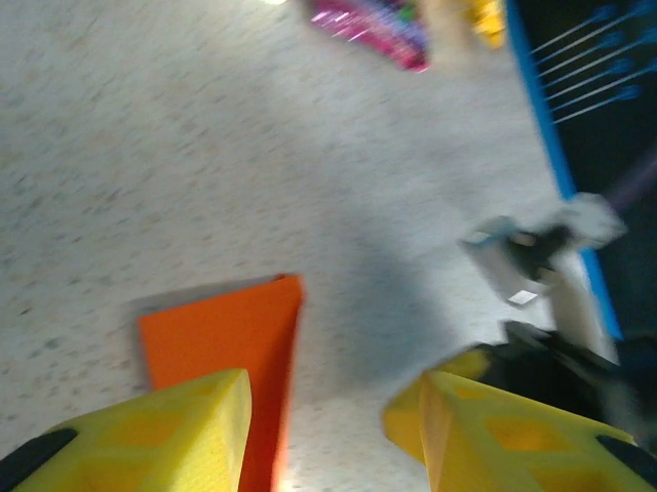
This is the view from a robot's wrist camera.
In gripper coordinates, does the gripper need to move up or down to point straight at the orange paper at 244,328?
down
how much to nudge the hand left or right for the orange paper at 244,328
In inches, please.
left: 1.9 in
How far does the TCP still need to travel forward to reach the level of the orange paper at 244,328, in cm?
10.0 cm
